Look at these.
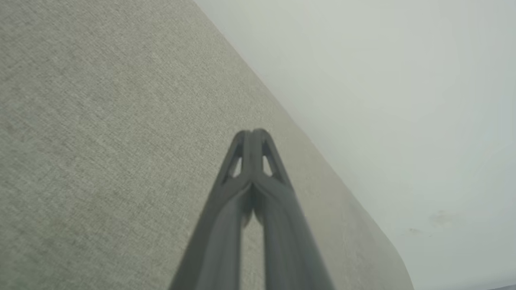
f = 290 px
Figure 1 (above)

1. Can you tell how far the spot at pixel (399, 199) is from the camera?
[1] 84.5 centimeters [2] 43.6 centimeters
1
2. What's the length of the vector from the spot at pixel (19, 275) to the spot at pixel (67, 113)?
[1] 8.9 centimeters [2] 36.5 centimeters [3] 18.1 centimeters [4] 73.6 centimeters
1
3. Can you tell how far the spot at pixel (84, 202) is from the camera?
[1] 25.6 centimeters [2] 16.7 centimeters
2
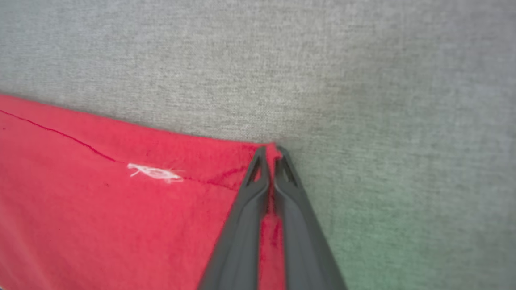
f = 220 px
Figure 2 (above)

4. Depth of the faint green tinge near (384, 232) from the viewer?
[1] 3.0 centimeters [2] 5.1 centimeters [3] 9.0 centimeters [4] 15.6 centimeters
3
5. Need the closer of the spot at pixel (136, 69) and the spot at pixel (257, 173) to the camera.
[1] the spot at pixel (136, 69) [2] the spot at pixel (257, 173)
2
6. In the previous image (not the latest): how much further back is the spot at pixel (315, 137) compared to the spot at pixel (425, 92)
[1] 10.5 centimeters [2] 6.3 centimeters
1
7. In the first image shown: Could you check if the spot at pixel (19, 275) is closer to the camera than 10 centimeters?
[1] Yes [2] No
2
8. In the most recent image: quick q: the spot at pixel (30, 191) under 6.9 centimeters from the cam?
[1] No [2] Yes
1
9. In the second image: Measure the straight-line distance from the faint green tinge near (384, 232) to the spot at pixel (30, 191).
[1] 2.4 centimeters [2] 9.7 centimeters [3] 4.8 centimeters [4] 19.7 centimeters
4
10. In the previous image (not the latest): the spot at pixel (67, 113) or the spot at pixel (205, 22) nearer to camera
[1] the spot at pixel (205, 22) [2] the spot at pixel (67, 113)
2
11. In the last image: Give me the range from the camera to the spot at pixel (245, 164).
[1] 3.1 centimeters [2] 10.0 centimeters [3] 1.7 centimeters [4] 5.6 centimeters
2
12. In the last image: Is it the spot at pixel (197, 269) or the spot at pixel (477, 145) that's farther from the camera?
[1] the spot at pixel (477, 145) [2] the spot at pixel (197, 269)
2
